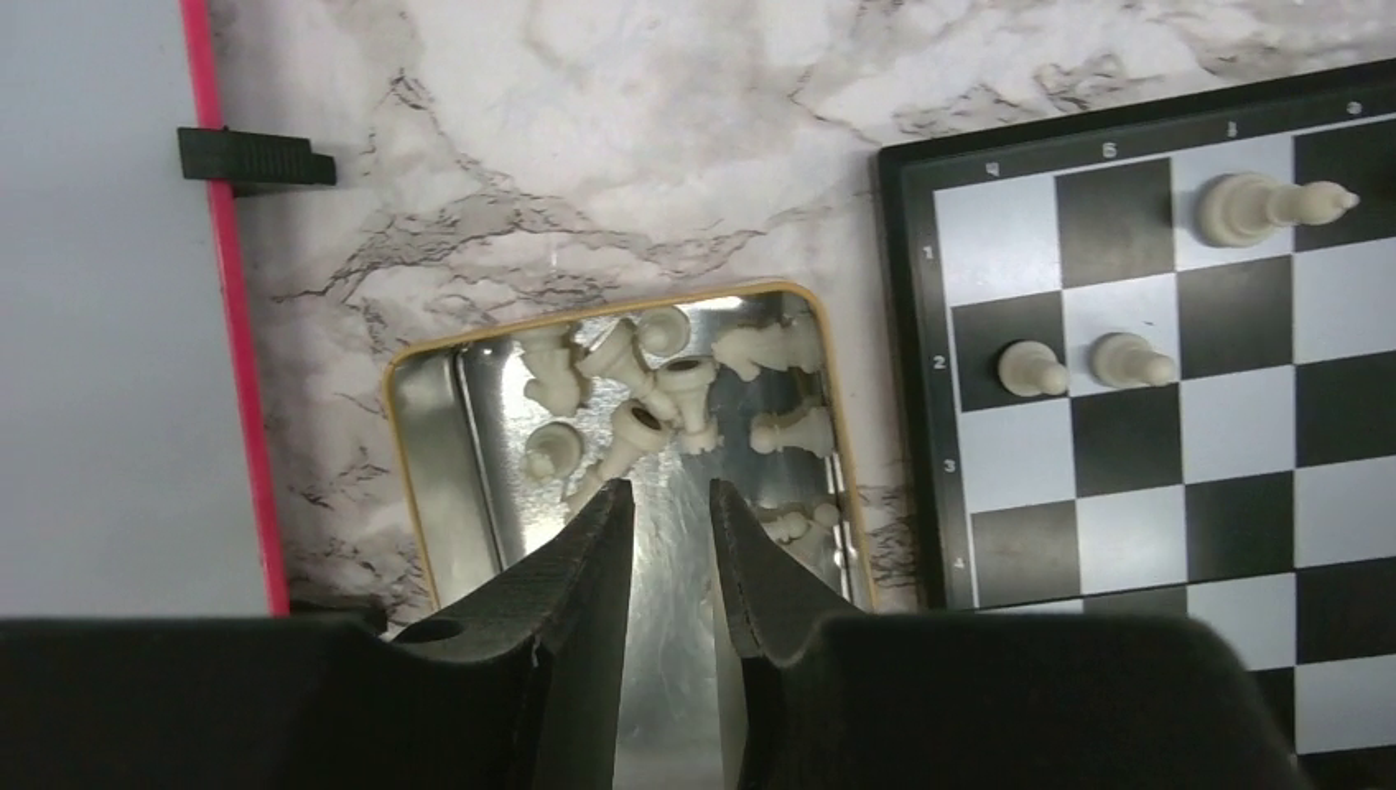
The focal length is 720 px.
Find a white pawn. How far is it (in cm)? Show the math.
Pixel: (1029, 369)
Opposite edges: (1033, 341), (1033, 395)
Span in the image = 395 - 341 = 54 px
Actual span ≈ 1.5 cm
Depth = focal length · actual span / span in the image = 720 · 1.5 / 54 = 20.0 cm
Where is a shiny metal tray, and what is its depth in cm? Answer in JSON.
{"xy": [486, 514], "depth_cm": 23.7}
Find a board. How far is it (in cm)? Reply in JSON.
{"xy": [1189, 497], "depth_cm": 21.3}
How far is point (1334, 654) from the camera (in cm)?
22.0
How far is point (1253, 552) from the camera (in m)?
0.215
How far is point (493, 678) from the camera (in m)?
0.050
